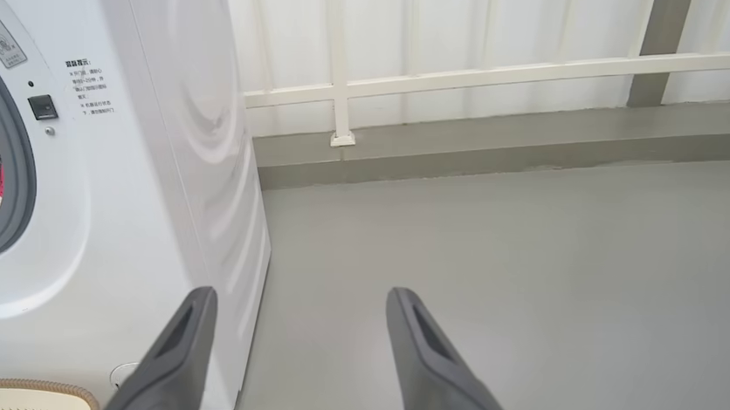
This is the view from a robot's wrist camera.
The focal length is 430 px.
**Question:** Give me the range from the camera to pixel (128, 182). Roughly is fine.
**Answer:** I'd estimate 0.39 m.

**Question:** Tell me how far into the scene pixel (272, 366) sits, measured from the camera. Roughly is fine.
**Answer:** About 0.69 m.

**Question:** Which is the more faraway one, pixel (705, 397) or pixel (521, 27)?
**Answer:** Probably pixel (521, 27).

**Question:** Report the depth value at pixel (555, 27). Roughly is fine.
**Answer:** The depth is 1.34 m.

